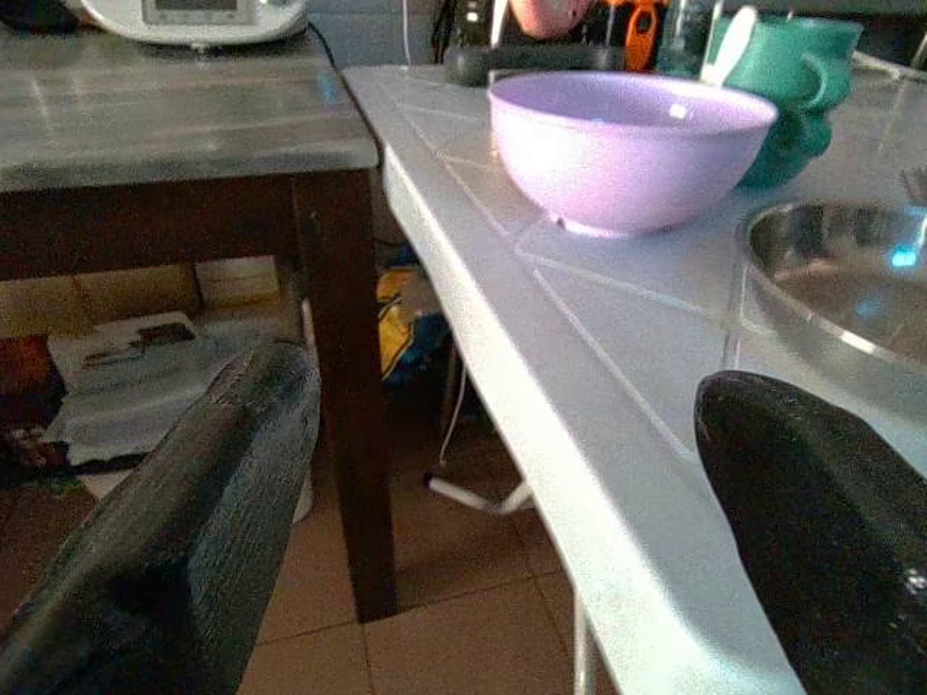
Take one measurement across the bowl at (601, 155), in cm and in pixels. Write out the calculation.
Actual span ~ 11.8 cm
Endpoints: (500, 155), (756, 155)
Span in the image = 756 - 500 = 256 px
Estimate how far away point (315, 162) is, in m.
0.419
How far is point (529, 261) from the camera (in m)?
0.276
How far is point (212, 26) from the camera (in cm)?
65.5
